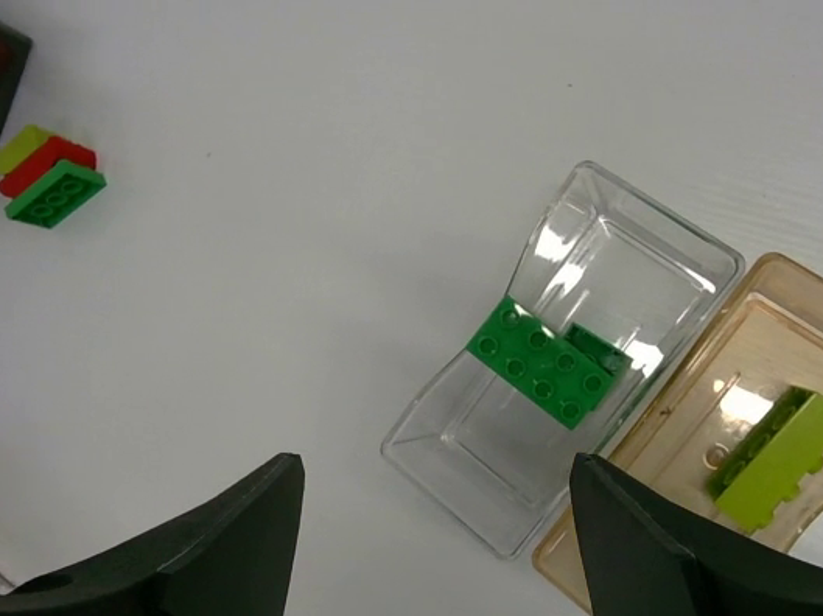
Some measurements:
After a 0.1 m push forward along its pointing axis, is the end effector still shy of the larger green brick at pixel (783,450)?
No.
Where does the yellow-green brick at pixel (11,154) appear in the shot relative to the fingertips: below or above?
Above.
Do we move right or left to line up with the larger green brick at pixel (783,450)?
right
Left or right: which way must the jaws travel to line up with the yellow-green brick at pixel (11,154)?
left
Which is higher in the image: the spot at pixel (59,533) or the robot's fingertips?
The robot's fingertips.
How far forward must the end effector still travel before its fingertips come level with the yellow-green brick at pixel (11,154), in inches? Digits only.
12.4
